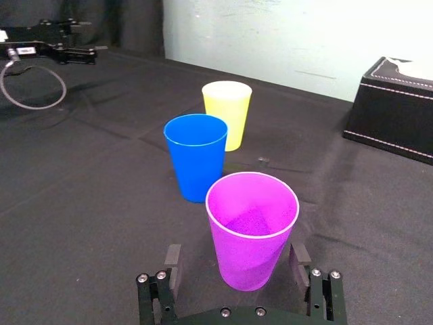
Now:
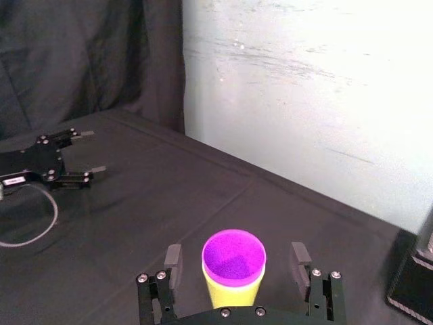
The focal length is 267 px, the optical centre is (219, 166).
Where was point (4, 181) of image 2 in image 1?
[17, 49]
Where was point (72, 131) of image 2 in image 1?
[70, 20]
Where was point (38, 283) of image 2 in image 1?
[57, 141]
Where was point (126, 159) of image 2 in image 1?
[116, 73]
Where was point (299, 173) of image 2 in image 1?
hidden
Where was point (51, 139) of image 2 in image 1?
[52, 23]
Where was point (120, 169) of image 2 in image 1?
[111, 79]
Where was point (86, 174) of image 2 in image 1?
[90, 49]
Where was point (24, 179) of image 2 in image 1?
[34, 51]
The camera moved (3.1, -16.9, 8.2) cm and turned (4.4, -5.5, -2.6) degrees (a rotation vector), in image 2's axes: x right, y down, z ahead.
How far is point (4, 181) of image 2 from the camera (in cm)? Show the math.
Match in image 1: (17, 49)
Lens distortion: small
With the camera's turn undone = (17, 49) rotated by (-4.4, 5.5, 2.6) degrees = (64, 71)
Disparity in y = 71 - 181 = -110 px
Pixels from centre = 71 - 166 = -95 px
Depth = (focal length * move down - pixels from centre * move ahead) / disparity = (267 * (-16.9) - (-95) * 8.2) / (-110) = (-4512.3 - (-779)) / (-110) = -3733.3 / (-110) = 33.9 cm
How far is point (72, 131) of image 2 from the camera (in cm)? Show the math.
Match in image 1: (70, 20)
Lens distortion: small
With the camera's turn undone = (70, 20) rotated by (-4.4, 5.5, 2.6) degrees = (112, 46)
Disparity in y = 46 - 131 = -85 px
Pixels from centre = 46 - 166 = -120 px
Depth = (focal length * move down - pixels from centre * move ahead) / disparity = (267 * (-16.9) - (-120) * 8.2) / (-85) = (-4512.3 - (-984)) / (-85) = -3528.3 / (-85) = 41.5 cm
